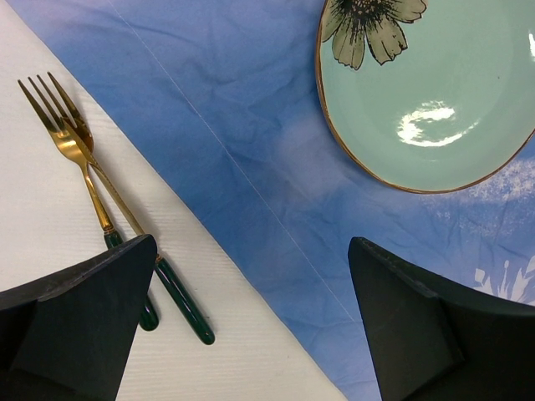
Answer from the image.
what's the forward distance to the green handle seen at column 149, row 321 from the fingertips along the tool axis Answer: 7 millimetres
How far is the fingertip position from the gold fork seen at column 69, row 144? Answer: 153 millimetres
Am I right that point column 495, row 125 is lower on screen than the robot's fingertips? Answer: no
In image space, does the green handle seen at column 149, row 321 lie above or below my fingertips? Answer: below
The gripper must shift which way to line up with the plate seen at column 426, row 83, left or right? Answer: right
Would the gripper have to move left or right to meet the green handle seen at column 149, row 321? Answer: left
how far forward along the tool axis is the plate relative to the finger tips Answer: 150 millimetres
